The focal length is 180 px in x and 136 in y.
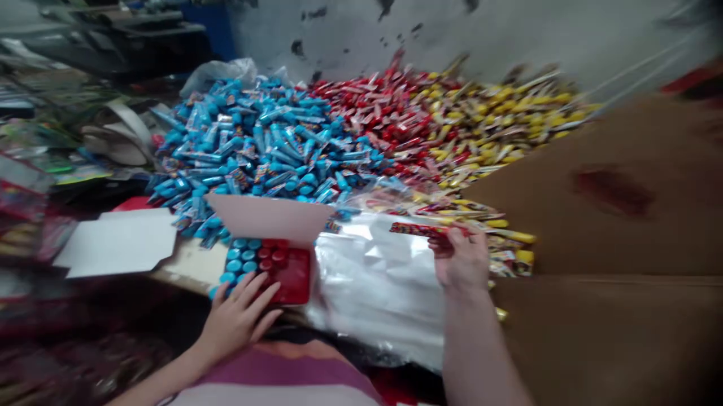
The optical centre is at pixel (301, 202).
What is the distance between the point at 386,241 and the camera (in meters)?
0.446

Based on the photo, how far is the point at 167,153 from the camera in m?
0.462

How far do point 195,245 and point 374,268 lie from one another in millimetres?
449

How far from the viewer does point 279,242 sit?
372mm

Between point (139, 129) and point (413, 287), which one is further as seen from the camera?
point (139, 129)

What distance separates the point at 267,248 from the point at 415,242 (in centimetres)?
36.1

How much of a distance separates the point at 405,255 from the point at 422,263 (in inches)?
1.71

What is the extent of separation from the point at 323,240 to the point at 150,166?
54.5cm

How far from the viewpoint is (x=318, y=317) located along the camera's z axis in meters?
0.368

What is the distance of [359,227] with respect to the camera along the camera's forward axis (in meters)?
0.484

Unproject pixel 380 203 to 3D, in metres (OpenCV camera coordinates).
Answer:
(0.258, 0.003, 0.577)

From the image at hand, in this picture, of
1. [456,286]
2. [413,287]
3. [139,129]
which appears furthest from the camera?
[139,129]

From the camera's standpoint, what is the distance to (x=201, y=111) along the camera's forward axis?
47.9 centimetres

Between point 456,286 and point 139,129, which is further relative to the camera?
point 139,129

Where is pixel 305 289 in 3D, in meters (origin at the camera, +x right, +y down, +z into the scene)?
(0.008, 0.250, 0.387)

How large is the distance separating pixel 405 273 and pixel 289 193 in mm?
380

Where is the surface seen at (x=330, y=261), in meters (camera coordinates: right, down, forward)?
(0.071, 0.188, 0.430)

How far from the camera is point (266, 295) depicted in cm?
28.3

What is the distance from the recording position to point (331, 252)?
0.445 meters

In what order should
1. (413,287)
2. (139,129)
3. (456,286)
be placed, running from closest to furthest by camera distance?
(456,286) → (413,287) → (139,129)

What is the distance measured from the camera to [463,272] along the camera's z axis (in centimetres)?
24.8

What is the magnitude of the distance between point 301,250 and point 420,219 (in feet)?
1.148
